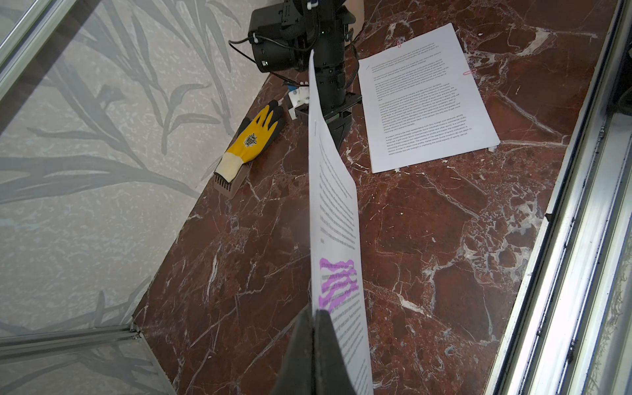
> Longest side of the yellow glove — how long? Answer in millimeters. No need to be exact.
232
